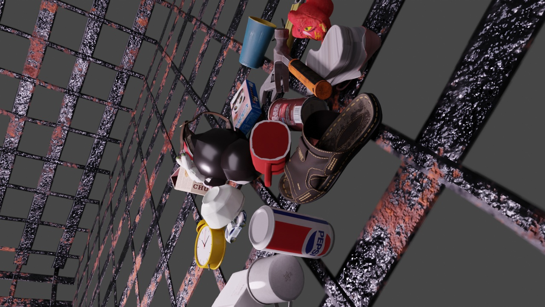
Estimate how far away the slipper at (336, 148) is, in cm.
68.6
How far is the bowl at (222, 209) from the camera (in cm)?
95.2
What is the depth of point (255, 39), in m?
1.01
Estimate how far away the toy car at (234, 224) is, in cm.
93.6
